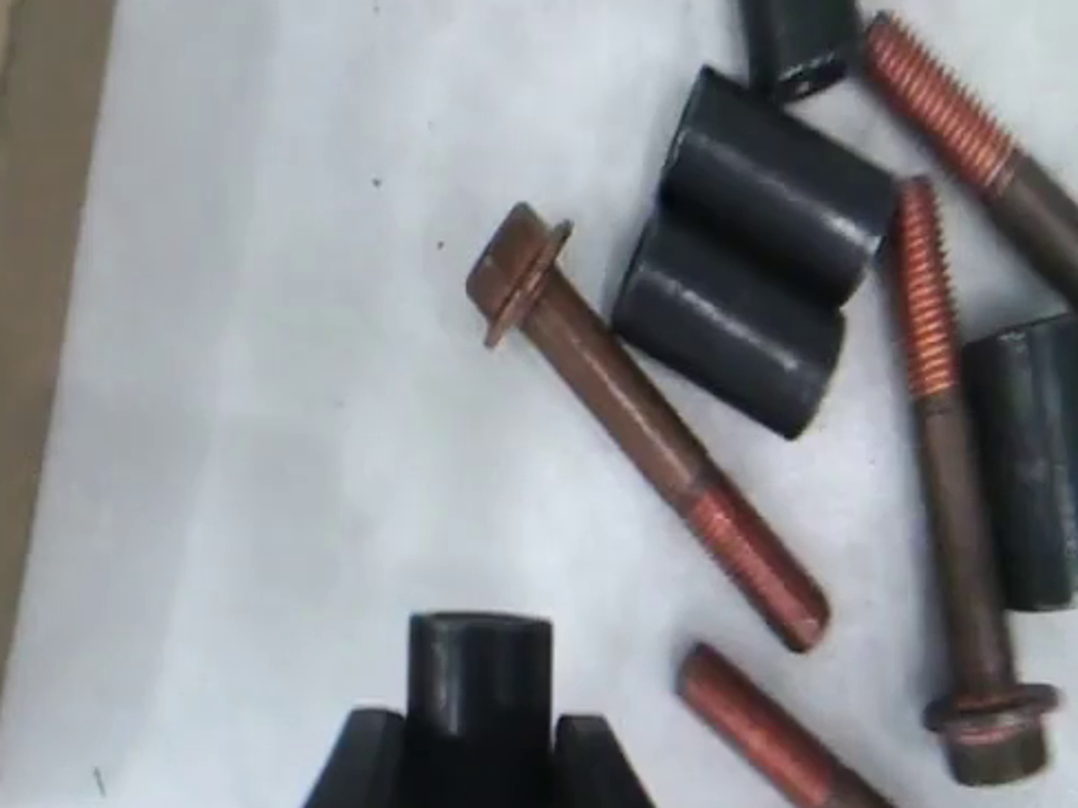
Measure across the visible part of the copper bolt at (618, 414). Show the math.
Real span ≈ 7.7 cm
Endpoints: (495, 236), (740, 590)
Apparent span = √((740 - 495)² + (590 - 236)²) = 431 px
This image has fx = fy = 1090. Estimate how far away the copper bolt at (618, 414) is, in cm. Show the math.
Distance from the camera = focal length · real span / apparent span = 1090 · 7.7 / 431 = 19.5 cm
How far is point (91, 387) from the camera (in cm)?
20.8
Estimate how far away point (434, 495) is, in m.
0.21
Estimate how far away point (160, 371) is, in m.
0.21
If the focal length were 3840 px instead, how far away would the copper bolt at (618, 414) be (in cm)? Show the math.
Distance from the camera = focal length · real span / apparent span = 3840 · 7.7 / 431 = 68.6 cm
